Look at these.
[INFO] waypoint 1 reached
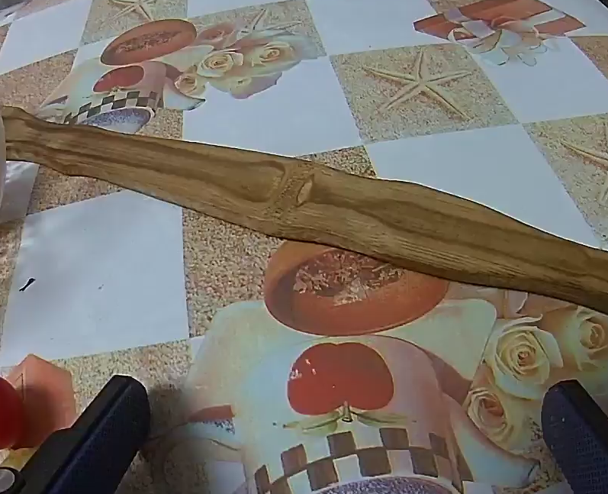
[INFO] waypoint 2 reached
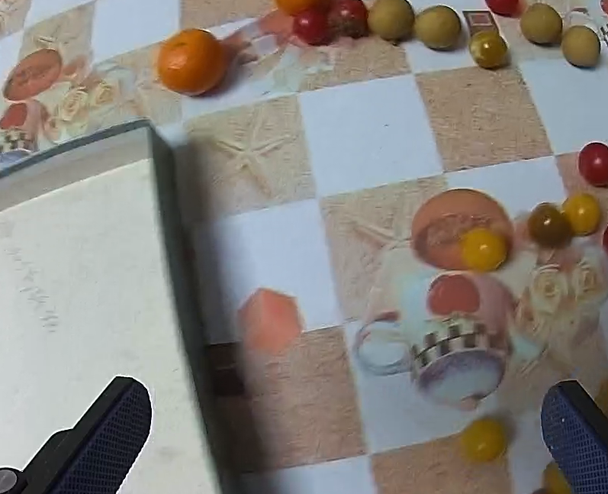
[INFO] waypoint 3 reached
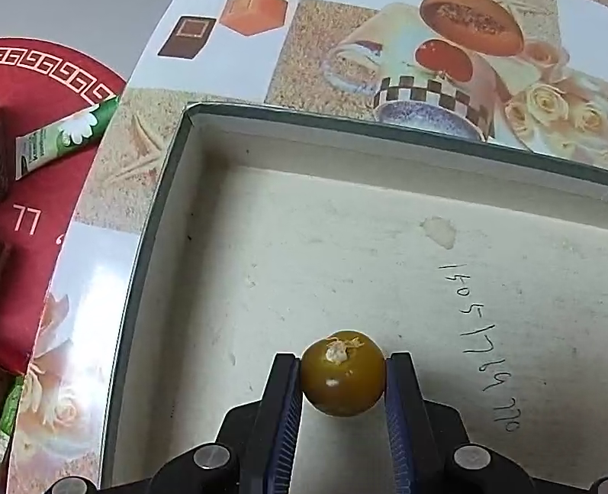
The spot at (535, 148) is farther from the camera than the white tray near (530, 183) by 1 inch.
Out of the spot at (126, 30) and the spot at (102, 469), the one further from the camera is the spot at (126, 30).
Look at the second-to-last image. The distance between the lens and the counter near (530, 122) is 9 inches.
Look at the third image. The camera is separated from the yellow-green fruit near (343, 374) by 5 inches.
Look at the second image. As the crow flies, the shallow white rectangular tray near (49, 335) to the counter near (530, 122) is 11 inches.
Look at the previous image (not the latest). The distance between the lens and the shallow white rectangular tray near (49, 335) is 9 inches.
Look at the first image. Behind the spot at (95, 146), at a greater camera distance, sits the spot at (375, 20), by 2 inches.
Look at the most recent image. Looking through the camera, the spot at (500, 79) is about 7 inches away.
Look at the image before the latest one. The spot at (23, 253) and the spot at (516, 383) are 11 inches apart.
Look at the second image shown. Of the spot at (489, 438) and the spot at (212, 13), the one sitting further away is the spot at (212, 13).
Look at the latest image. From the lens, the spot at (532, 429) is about 6 inches away.
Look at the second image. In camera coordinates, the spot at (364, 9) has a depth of 10 inches.
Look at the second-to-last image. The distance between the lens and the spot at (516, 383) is 8 inches.
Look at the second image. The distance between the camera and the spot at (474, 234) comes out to 8 inches.
